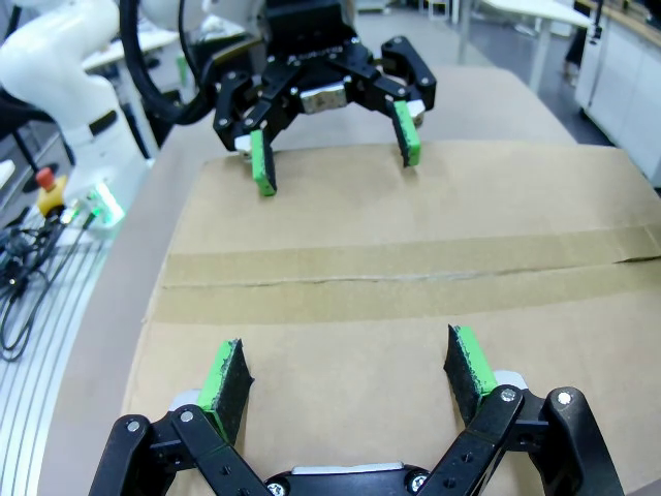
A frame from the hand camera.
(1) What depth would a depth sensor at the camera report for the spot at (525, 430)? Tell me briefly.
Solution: The scene depth at the spot at (525, 430) is 9.5 centimeters.
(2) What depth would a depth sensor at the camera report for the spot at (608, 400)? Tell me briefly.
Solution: The scene depth at the spot at (608, 400) is 13.4 centimeters.
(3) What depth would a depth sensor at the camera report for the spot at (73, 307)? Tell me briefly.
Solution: The scene depth at the spot at (73, 307) is 57.0 centimeters.
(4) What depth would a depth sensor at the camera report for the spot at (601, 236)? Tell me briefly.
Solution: The scene depth at the spot at (601, 236) is 20.0 centimeters.
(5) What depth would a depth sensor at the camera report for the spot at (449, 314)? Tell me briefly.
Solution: The scene depth at the spot at (449, 314) is 17.8 centimeters.
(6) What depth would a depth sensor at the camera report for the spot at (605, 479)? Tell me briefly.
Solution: The scene depth at the spot at (605, 479) is 6.8 centimeters.
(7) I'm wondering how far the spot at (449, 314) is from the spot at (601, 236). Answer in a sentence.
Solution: As the crow flies, the spot at (601, 236) to the spot at (449, 314) is 12.8 centimeters.
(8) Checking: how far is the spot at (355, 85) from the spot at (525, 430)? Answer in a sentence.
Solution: distance from the spot at (355, 85) to the spot at (525, 430) is roughly 27.9 centimeters
